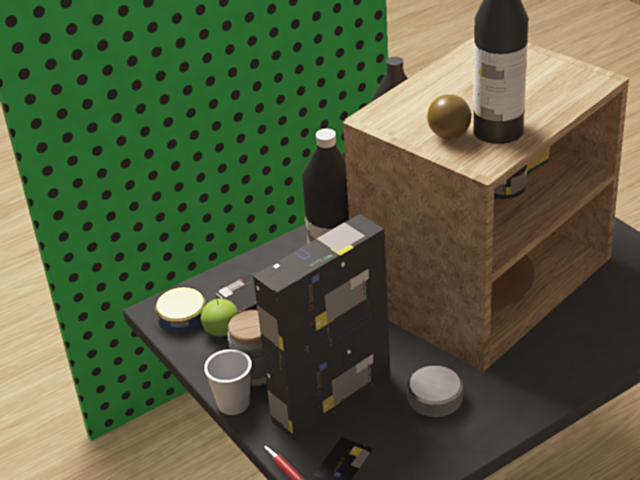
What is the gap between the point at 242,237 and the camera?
2.70m

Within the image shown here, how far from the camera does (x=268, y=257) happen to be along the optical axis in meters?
2.21

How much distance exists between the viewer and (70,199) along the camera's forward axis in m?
2.38

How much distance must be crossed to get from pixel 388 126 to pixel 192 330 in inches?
19.58

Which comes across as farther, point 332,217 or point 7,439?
point 7,439

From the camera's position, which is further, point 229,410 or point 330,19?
point 330,19

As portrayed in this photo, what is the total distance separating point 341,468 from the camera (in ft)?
5.91

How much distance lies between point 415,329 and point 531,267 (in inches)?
9.48

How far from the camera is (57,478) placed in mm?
2649

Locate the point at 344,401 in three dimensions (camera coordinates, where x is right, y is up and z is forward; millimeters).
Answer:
(38, -250, 1898)

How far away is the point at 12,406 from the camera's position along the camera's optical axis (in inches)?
111.58

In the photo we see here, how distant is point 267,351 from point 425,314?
316mm

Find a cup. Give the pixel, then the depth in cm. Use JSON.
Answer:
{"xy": [230, 380], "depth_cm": 184.9}

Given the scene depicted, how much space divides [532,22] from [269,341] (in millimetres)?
2651

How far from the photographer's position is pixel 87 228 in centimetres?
243.9

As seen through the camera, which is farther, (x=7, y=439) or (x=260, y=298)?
(x=7, y=439)

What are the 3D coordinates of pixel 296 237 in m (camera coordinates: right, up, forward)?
(-0.043, 0.005, 2.255)

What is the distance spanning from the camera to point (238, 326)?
6.268 feet

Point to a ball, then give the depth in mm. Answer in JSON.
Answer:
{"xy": [449, 116], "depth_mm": 1778}
